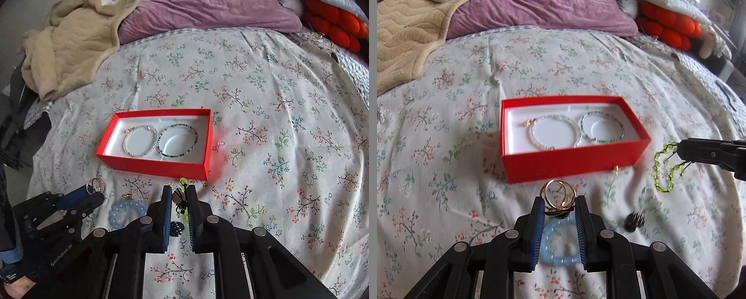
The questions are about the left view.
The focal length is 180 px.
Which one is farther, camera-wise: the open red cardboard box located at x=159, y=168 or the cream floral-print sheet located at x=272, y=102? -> The cream floral-print sheet is the more distant one.
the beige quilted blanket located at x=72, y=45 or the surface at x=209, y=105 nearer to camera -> The surface at x=209, y=105, by the look of it.
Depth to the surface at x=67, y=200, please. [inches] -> Estimated at 5.7 inches.
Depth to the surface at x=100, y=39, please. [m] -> 0.456 meters.
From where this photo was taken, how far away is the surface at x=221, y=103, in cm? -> The camera is 28.8 centimeters from the surface at x=221, y=103.
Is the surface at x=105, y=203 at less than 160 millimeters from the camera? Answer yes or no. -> No
